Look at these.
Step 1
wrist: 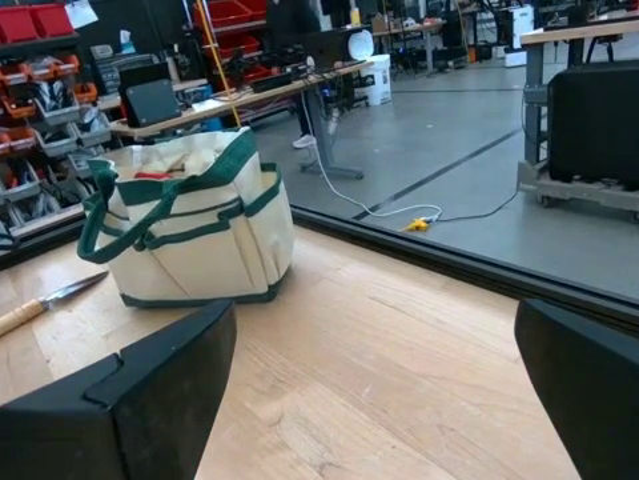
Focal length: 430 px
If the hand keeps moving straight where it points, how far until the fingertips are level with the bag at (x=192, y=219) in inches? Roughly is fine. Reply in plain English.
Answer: 9 in in the pointing direction.
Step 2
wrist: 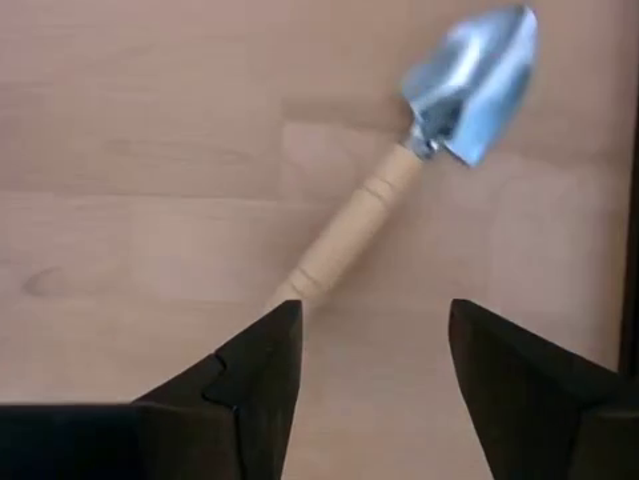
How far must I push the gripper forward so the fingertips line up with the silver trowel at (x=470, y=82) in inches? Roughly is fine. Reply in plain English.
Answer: Approximately 4 in.
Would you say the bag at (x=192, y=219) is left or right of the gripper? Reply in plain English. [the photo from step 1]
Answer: The answer is left.
